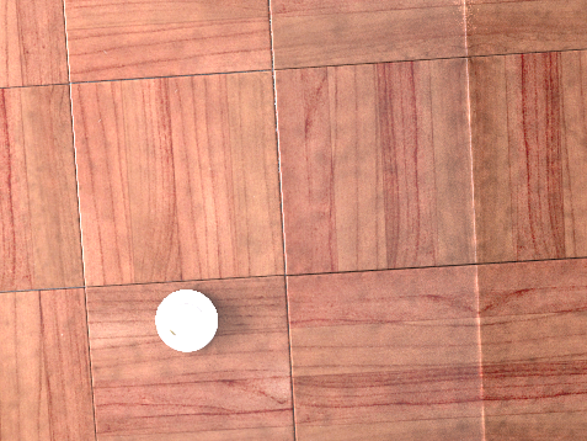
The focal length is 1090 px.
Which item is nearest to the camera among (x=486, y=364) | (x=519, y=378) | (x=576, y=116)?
(x=576, y=116)

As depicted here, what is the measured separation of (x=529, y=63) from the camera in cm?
130

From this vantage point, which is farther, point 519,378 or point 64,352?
point 64,352

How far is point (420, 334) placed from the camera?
1.71 meters

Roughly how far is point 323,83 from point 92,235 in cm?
43

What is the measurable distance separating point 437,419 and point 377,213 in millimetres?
337

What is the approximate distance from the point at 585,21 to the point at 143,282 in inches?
34.0

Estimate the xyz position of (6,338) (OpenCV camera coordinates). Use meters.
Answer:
(-0.45, 0.19, 1.70)

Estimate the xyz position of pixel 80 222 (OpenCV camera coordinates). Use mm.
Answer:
(-333, 3, 1693)

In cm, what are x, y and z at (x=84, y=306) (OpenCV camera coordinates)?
(-33, 13, 170)

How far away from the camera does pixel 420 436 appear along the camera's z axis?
1.72 m

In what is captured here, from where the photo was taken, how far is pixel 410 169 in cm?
169

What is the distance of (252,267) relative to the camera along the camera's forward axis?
170cm

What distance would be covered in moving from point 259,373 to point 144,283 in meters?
0.23

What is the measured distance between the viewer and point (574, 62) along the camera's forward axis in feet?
3.67

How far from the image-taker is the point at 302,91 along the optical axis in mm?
1681

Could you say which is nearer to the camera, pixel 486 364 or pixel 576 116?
pixel 576 116

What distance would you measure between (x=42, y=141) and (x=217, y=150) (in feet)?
0.90

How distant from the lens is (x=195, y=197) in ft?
5.56

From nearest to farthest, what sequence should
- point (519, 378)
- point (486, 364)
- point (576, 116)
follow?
point (576, 116) < point (519, 378) < point (486, 364)

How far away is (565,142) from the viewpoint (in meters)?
1.16

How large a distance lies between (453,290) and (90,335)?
1.88 ft
